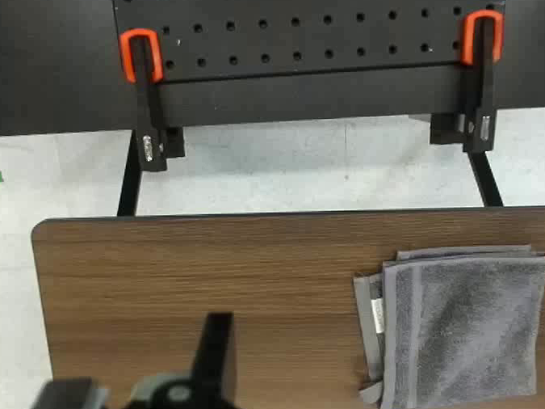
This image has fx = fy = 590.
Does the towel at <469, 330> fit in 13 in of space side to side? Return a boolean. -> true
